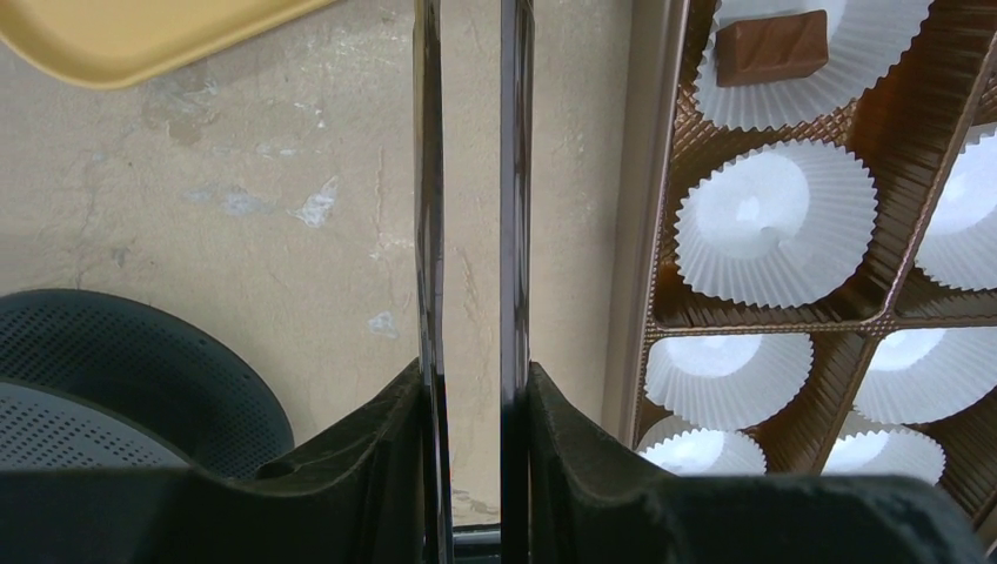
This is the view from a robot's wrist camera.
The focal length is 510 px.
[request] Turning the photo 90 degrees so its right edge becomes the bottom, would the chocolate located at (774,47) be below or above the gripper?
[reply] below
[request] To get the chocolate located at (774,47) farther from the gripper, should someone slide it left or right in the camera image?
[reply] right
